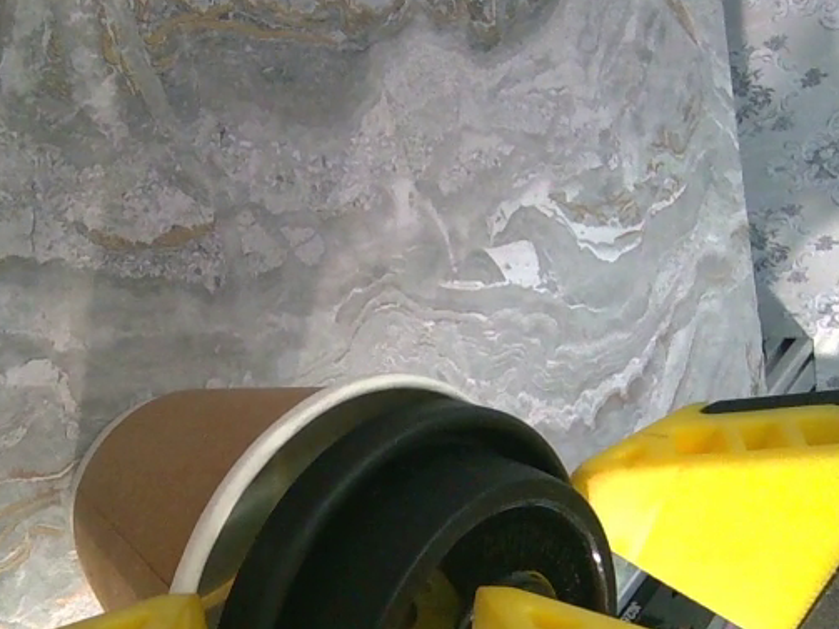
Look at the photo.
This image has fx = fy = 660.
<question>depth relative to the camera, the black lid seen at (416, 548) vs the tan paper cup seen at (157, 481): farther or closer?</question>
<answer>closer</answer>
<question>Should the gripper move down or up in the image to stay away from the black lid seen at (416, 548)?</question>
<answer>down</answer>
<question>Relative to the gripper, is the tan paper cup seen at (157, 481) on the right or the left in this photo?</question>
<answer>left</answer>
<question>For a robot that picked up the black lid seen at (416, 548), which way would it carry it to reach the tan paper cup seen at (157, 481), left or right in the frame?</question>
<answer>left</answer>
